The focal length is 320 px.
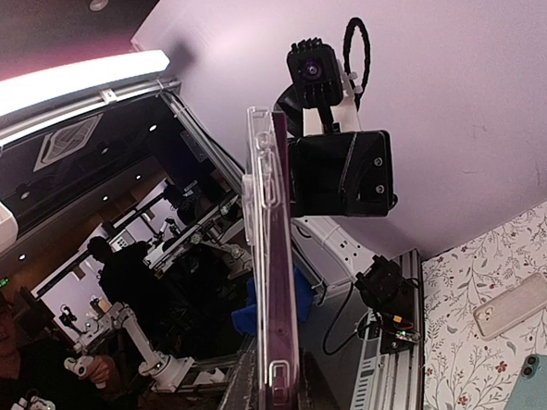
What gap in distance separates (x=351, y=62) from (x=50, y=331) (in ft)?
10.550

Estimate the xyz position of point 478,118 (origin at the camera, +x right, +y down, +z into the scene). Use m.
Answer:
(0.448, -0.187, 0.570)

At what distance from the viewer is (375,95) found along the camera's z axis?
63.1cm

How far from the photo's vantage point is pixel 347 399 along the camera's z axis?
19.74 inches

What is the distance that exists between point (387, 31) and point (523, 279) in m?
0.548

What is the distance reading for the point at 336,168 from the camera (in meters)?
0.254

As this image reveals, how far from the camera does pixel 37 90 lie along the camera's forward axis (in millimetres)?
380

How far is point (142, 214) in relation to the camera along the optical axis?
371.9cm

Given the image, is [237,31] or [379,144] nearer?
[379,144]

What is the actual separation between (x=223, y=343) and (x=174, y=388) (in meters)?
1.892

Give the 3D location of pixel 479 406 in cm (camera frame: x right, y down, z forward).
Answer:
(29.2, 28.6, 31.6)

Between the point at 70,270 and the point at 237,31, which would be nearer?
the point at 237,31

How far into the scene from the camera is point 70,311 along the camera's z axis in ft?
8.592

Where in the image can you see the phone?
(534, 395)

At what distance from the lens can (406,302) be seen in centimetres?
58.6

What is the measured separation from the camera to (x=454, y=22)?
49.7 cm

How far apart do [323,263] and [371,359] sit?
35.5cm

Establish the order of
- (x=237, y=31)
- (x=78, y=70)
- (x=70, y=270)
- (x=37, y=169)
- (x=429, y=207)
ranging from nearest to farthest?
(x=78, y=70)
(x=237, y=31)
(x=429, y=207)
(x=70, y=270)
(x=37, y=169)
